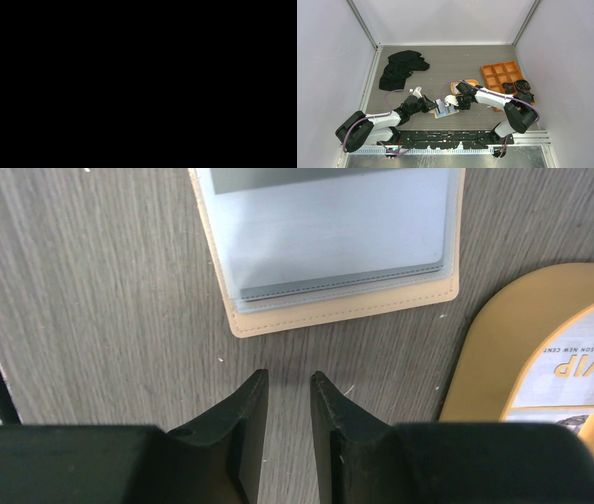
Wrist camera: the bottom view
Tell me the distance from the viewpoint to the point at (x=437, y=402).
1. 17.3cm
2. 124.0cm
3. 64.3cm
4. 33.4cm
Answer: 1.
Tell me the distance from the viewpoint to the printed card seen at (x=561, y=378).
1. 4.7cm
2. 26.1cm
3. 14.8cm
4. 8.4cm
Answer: 3.
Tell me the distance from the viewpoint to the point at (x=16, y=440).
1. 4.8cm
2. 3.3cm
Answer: 2.
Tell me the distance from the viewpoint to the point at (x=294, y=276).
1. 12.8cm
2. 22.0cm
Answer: 1.
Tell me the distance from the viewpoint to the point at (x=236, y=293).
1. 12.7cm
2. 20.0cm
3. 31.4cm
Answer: 1.
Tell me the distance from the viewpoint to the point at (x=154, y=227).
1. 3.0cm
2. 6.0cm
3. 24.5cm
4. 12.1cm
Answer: 4.
